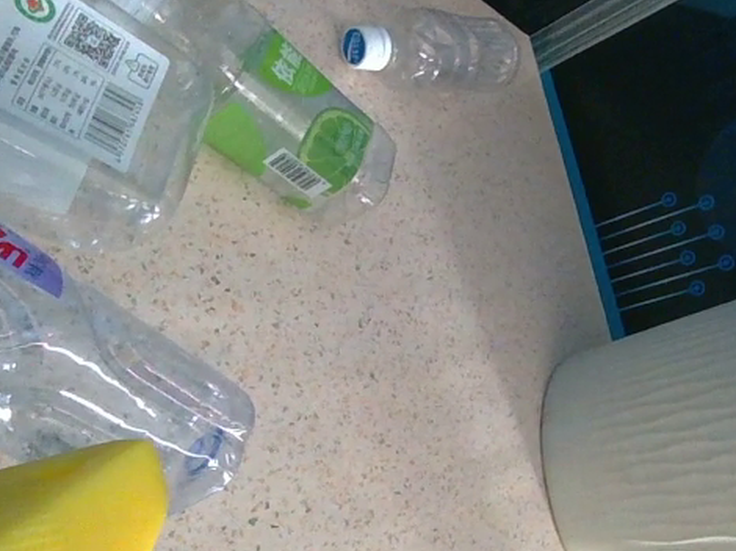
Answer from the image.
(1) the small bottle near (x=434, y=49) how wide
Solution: 0.056m.
